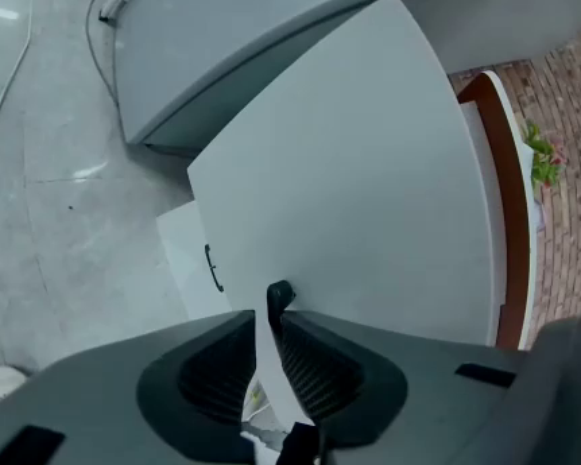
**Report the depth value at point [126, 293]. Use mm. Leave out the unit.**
400

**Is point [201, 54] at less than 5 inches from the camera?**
no

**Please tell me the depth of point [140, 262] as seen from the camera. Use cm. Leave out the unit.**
45.2

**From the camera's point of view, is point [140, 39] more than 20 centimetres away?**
yes

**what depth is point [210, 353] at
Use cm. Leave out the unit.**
6.9

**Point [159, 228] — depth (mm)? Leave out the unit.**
511

